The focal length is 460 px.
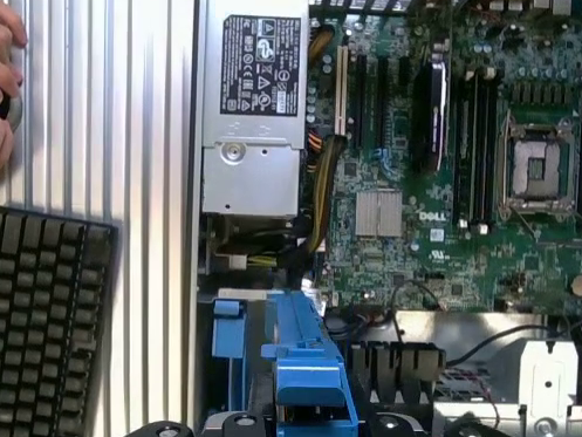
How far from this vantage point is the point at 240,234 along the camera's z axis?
0.379m

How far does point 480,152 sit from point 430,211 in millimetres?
73

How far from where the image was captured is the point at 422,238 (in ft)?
1.510

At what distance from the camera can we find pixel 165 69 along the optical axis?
1.550 feet

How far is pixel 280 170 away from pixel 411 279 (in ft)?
0.696

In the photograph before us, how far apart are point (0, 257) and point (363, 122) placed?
14.78 inches

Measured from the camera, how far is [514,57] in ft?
1.539

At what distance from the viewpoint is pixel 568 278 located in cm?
46.7

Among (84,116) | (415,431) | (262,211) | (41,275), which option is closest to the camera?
(415,431)

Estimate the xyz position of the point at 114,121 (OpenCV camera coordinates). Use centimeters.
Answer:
(-18.1, -9.9, 47.0)

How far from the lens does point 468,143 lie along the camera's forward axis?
1.491ft

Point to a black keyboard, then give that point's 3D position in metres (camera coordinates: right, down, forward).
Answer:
(27, 348), at (-0.256, 0.126, 0.427)

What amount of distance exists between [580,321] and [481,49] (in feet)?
0.902

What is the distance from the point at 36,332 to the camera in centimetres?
42.2

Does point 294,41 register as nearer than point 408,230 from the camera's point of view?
Yes

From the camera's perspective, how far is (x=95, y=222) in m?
0.465

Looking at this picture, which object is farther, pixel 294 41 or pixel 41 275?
pixel 41 275

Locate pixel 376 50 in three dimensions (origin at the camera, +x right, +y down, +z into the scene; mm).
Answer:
(83, -163, 464)
